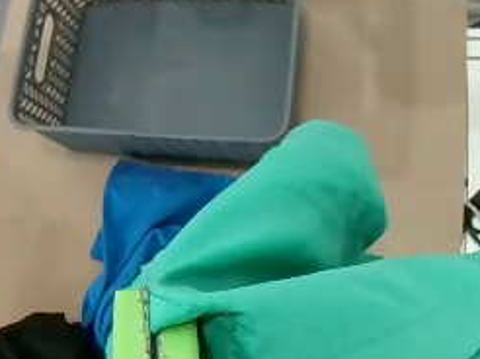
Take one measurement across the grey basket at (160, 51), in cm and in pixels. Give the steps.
True span ≈ 31.6 cm
Edges: (25, 42), (296, 55)
Apparent span = √((296 - 25)² + (55 - 42)²) = 271 px
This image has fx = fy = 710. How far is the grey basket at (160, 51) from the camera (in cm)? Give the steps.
Depth = focal length × true span / apparent span = 710 × 31.6 / 271 = 82.8 cm
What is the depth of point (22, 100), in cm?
76.3
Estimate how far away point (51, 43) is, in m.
0.824
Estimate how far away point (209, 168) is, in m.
0.802
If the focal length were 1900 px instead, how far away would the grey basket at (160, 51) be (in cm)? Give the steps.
Depth = focal length × true span / apparent span = 1900 × 31.6 / 271 = 221.5 cm
